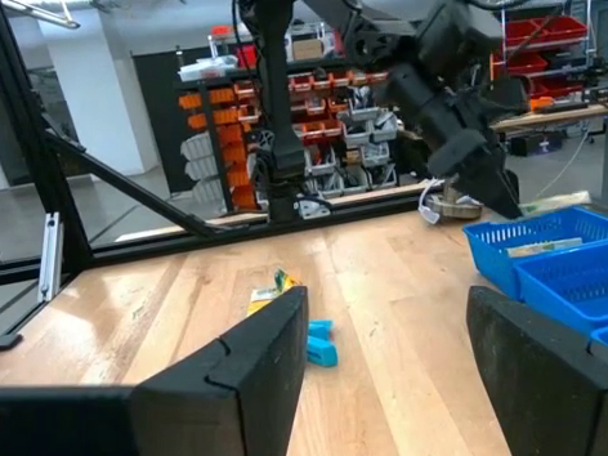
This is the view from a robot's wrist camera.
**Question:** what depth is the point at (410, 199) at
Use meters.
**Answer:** 0.768

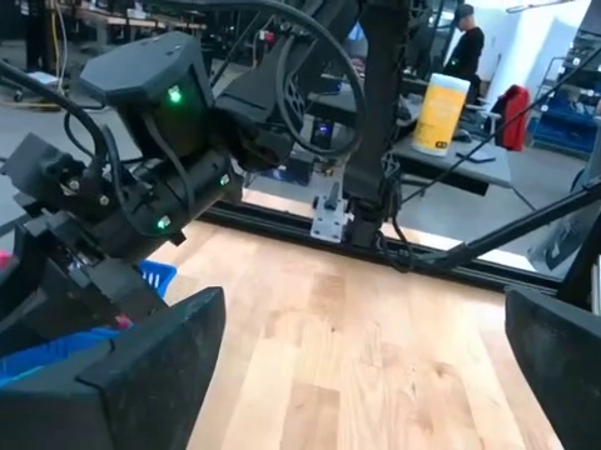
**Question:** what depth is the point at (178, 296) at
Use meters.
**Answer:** 0.485

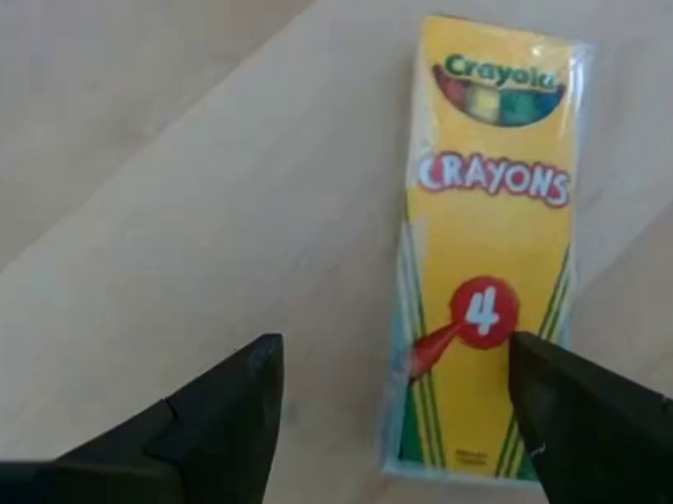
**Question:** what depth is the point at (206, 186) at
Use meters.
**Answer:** 0.127

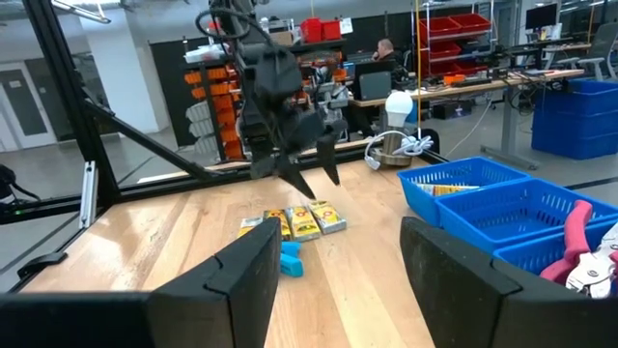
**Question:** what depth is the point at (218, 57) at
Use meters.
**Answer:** 2.339

